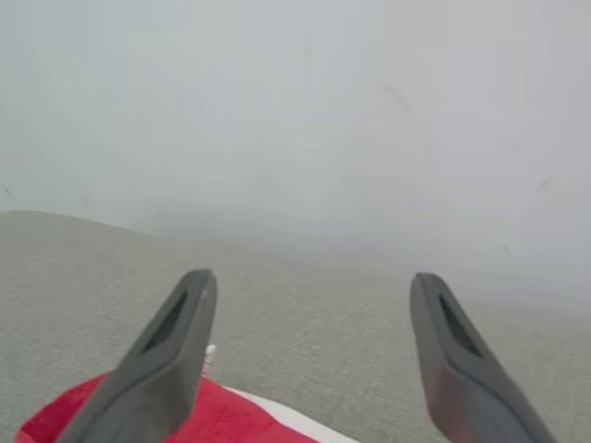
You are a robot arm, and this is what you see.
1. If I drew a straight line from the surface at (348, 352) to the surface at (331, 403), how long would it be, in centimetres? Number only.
4.2
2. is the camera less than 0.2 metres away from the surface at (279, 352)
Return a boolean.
false
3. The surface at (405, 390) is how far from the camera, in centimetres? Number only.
29.9
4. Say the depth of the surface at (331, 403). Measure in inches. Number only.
11.7
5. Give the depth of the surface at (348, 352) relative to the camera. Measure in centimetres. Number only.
33.1
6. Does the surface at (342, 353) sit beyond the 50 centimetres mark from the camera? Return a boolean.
false
